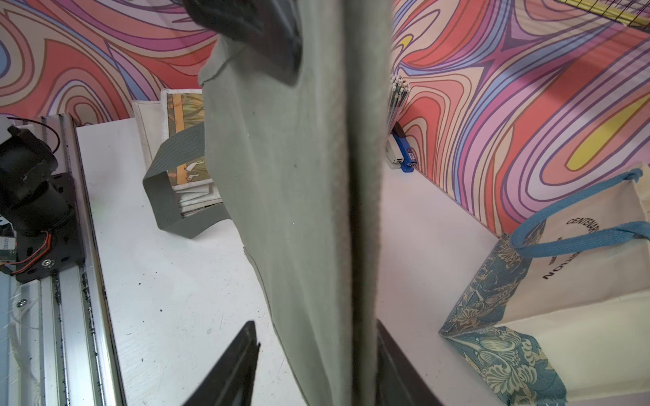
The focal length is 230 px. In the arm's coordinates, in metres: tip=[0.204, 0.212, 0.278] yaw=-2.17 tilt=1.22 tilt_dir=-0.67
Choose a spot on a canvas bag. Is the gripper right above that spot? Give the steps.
Canvas bag: pixel (547, 324)
Going straight down, the gripper lands at: (272, 396)
Error right in the picture ≈ 0.293 m
Error up in the picture ≈ 0.056 m
Picture right, in the arm's axes = (cos(yaw), sin(yaw)) = (cos(-2.17), sin(-2.17)) = (-0.564, -0.826)
Picture up, in the arm's axes = (-sin(yaw), cos(yaw)) = (0.826, -0.564)
Move = error right * picture right + error up * picture up = 0.293 * (-0.564, -0.826) + 0.056 * (0.826, -0.564) = (-0.119, -0.274) m
Target = tip + move = (0.204, 0.212) + (-0.119, -0.274) = (0.085, -0.062) m
Distance to move = sqrt((-0.119)^2 + (-0.274)^2) = 0.299 m
Lined up (within 0.02 m)? 0.299 >= 0.02, so no
